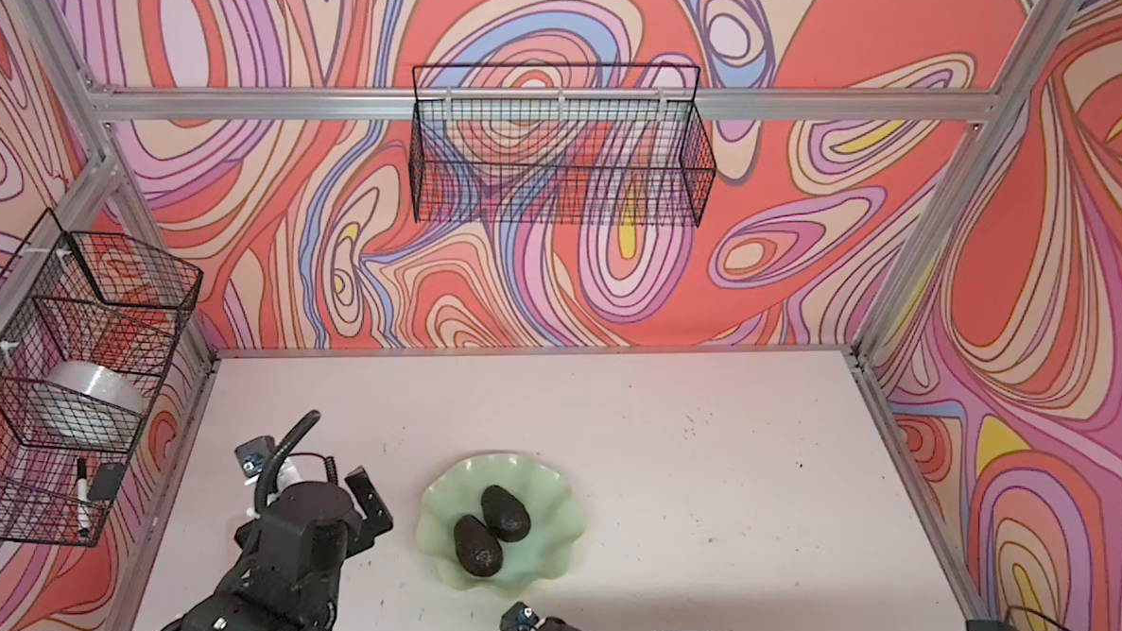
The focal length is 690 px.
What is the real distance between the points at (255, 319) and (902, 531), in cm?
109.6
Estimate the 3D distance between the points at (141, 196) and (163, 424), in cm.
35.7
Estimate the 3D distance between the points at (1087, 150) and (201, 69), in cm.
108.0
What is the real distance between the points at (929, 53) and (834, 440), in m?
0.556
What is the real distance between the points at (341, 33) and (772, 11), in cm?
54.1
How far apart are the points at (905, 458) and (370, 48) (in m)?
1.036
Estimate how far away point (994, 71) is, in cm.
90.7
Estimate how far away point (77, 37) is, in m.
0.856
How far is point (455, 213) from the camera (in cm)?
107.4
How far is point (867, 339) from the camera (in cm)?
125.6
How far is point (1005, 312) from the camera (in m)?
0.920
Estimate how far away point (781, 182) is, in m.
1.047
